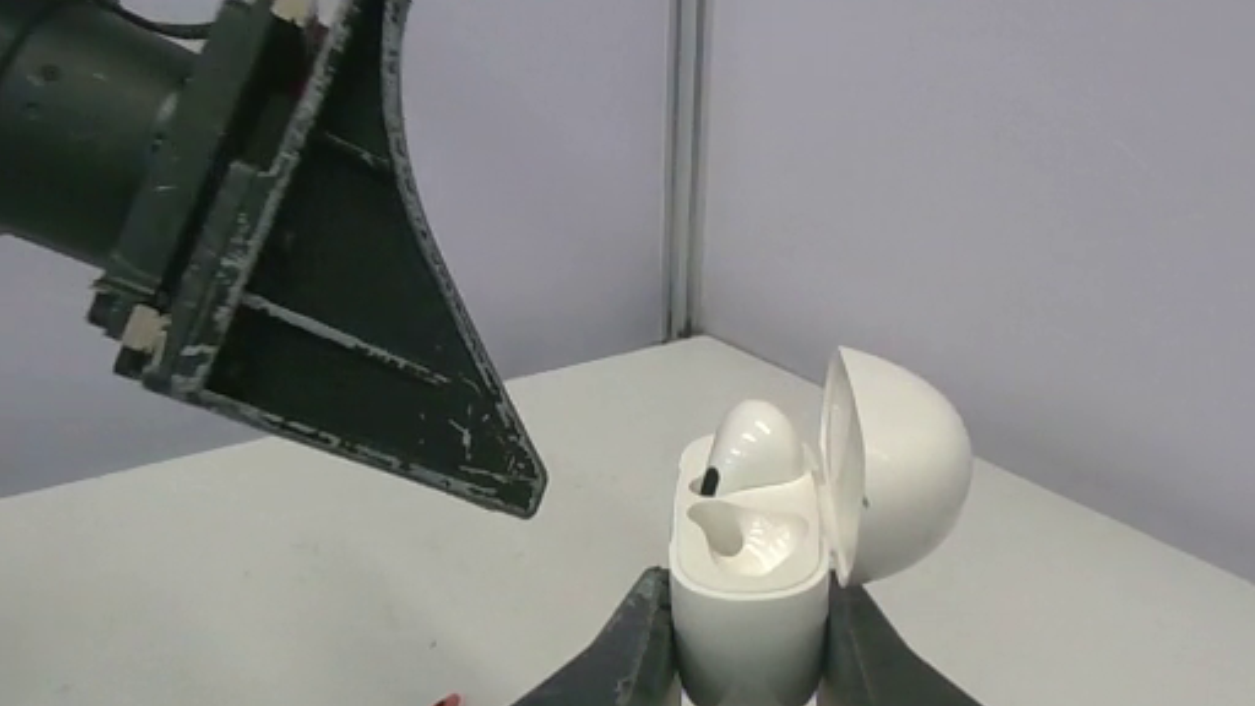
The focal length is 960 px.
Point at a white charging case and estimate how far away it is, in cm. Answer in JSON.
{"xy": [876, 498], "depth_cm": 11.3}
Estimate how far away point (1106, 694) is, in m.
0.49
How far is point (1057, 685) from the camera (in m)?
0.50
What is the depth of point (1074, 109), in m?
0.63
